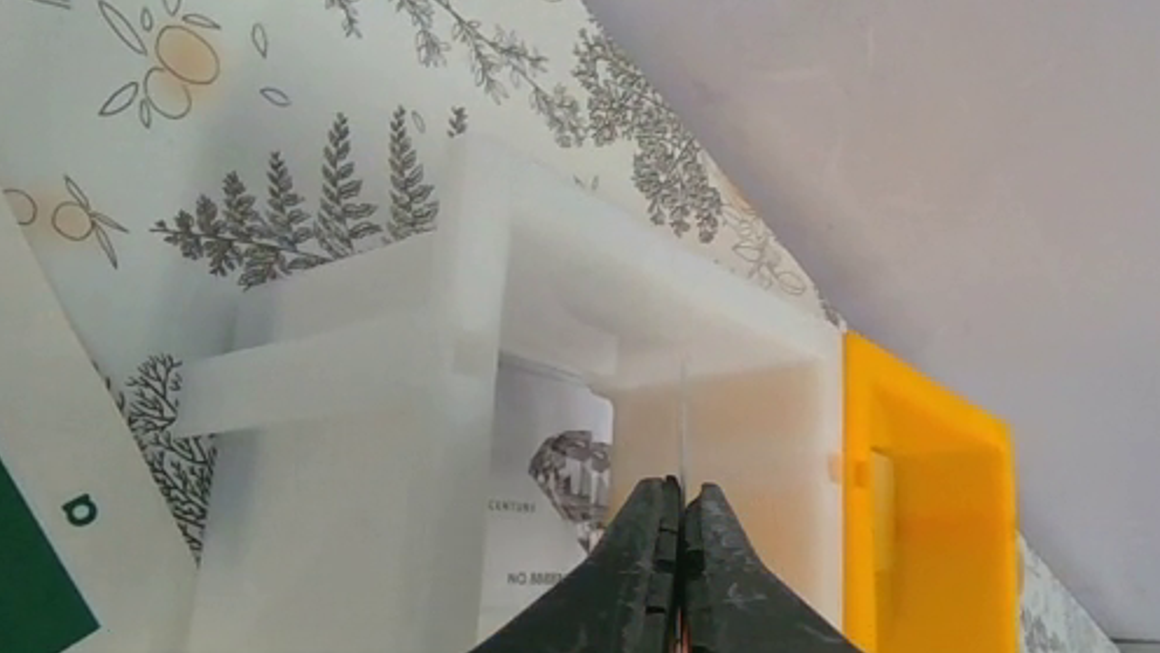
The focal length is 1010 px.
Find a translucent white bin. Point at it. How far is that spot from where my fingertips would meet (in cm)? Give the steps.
Where the fingertips would meet: at (677, 505), depth ≈ 14.9 cm
Translucent white bin: at (347, 396), depth ≈ 15.3 cm
Forward = object depth − fingertip depth = 15.3 − 14.9 = 0.4 cm
Right of the fingertips ≈ -5.0 cm
Down from the fingertips ≈ -1.6 cm
Total distance = √(forward² + right² + down²) = √(0.4² + (-5.0)² + (-1.6)²) = 5.3 cm
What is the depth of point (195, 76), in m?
0.199
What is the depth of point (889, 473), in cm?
33.2
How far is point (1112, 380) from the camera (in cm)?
42.2
